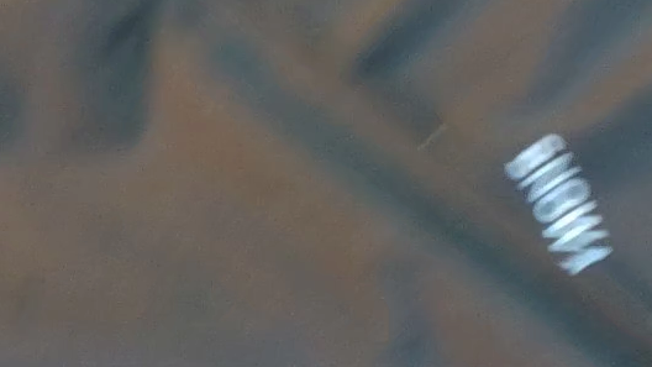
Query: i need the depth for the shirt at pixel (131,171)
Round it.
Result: 13 inches.
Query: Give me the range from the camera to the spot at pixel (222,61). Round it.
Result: 14 inches.
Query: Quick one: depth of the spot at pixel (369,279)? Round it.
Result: 13 inches.
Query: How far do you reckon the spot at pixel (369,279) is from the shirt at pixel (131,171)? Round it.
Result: 3 inches.
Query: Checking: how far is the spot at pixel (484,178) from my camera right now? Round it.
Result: 13 inches.
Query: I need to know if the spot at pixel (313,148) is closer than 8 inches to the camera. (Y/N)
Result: N.
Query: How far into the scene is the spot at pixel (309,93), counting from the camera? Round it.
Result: 14 inches.
